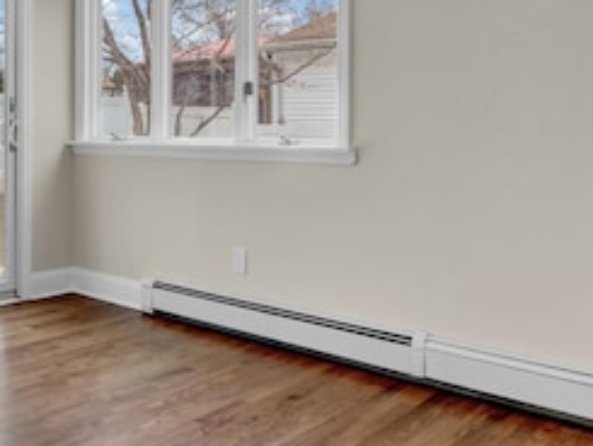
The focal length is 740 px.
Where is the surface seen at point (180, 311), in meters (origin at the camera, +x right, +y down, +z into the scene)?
(-0.64, 0.47, 4.11)

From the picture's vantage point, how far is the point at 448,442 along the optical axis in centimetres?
285

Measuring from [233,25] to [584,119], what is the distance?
174 centimetres

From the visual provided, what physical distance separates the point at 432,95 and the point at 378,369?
1.21 meters

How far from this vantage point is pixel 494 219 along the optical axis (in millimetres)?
3226

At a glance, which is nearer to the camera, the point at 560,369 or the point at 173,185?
the point at 560,369

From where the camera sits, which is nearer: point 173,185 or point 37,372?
point 37,372

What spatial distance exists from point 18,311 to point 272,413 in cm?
189

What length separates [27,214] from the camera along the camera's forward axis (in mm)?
4366

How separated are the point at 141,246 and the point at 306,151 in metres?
1.30

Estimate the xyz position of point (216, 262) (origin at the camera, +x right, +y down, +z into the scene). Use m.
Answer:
(-0.44, 0.21, 4.06)

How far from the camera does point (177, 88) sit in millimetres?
4175

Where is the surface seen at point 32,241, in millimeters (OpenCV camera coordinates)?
(-1619, 125, 4427)

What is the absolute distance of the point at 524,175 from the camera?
314cm

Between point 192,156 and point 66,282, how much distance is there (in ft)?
4.40

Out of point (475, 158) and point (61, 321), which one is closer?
point (475, 158)

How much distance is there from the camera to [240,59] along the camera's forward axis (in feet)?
12.6

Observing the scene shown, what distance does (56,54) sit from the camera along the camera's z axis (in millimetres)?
4405

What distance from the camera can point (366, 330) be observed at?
3.53 meters

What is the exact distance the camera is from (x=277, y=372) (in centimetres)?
346

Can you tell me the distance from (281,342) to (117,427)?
1204 millimetres
